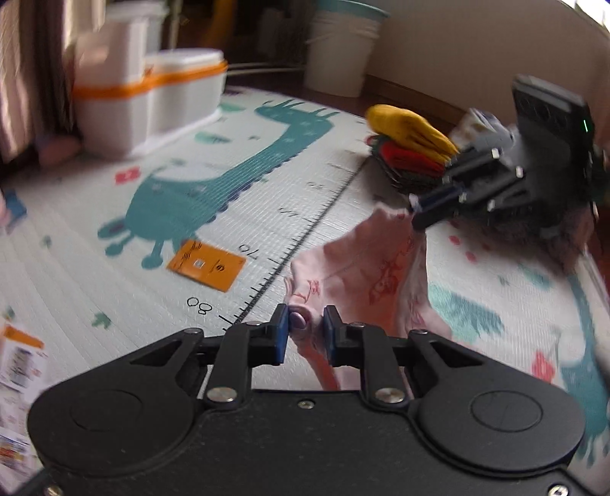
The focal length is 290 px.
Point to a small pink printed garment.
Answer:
[366, 274]

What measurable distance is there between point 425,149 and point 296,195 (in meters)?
0.259

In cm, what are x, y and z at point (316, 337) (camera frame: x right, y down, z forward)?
(0.6, 5.2, 15.4)

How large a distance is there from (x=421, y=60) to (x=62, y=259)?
1579 mm

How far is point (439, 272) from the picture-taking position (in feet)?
1.273

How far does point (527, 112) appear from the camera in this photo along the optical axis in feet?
0.648

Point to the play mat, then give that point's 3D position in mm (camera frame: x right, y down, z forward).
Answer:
(190,290), at (-130, 50, 300)

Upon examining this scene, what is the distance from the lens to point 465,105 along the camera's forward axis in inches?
45.85

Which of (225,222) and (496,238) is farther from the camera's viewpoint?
(496,238)

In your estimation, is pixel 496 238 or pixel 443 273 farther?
pixel 496 238

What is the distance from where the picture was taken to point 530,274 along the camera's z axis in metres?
0.425

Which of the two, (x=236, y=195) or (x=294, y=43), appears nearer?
(x=236, y=195)

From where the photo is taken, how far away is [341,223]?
43.4cm

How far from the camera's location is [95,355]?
0.703 feet

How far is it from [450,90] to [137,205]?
1.459m

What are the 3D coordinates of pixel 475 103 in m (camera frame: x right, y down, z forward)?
(0.863, -0.720, 1.126)

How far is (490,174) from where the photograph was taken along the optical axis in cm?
22.8

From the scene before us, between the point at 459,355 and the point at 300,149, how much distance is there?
594mm

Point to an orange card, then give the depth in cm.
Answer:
(206, 265), 32.9 cm

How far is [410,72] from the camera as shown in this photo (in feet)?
3.932
